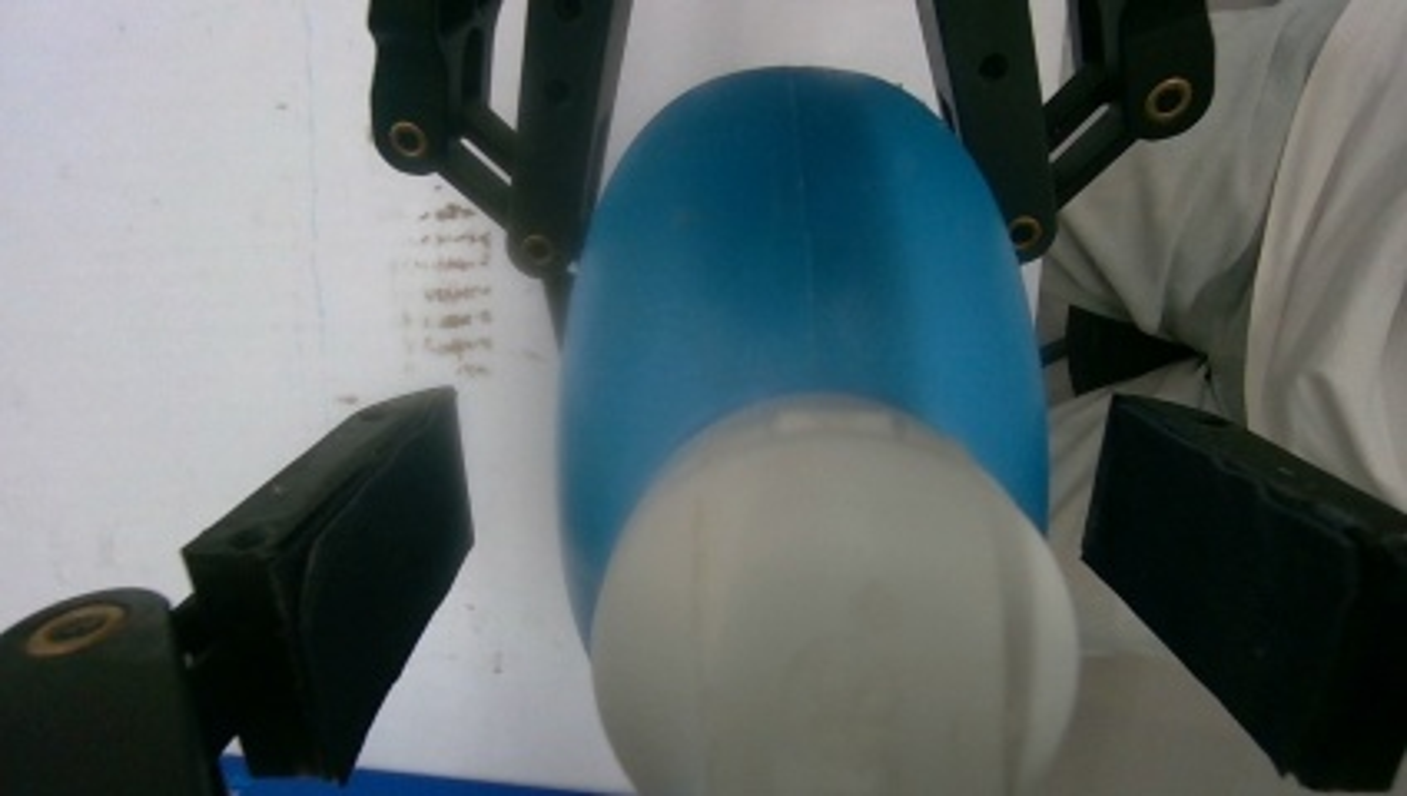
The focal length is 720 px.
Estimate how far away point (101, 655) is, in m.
0.061
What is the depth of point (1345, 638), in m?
0.068
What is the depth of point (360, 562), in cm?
8.2
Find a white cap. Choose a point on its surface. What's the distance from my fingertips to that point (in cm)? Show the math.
Where the fingertips would meet: pixel (769, 439), depth: about 11.2 cm
White cap: pixel (837, 648), depth: about 3.5 cm
Forward = object depth - fingertip depth = 3.5 - 11.2 = -7.7 cm
Right of the fingertips: about -0.4 cm
Down from the fingertips: about 0.6 cm
Total distance = sqrt(forward^2 + right^2 + down^2) = sqrt((-7.7)^2 + (-0.4)^2 + 0.6^2) = 7.7 cm
